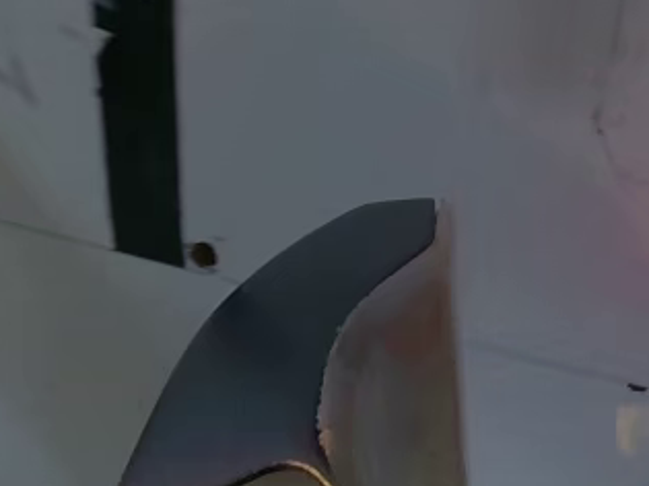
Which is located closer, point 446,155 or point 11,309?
point 446,155

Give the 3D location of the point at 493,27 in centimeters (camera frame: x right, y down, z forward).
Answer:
(3.3, -4.2, 15.7)

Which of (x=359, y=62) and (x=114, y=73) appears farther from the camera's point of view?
(x=114, y=73)

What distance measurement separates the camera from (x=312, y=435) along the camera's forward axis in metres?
0.08

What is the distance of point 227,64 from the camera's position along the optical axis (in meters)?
0.18

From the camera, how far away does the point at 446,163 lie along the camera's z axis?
0.569 ft

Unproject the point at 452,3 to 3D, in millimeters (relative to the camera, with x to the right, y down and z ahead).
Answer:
(25, -47, 159)

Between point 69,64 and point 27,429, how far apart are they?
0.12 meters

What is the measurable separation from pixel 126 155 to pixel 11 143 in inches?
1.25

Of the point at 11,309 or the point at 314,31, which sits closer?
the point at 314,31

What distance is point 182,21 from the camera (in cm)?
18.1

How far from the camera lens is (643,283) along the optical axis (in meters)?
0.17

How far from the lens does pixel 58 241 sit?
0.22 meters

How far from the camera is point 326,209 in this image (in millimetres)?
189

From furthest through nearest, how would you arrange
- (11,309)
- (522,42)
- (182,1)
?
1. (11,309)
2. (182,1)
3. (522,42)

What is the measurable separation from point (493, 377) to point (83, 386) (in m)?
0.12

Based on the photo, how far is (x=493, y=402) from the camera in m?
0.20

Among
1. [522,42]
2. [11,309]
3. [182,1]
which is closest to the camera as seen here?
[522,42]

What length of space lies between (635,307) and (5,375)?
185 millimetres

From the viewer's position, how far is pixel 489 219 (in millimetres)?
176

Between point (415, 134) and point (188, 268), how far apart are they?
7.2 centimetres

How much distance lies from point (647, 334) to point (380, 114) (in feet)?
0.26

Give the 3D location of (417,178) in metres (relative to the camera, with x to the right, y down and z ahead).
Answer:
(0.021, -0.014, 0.177)
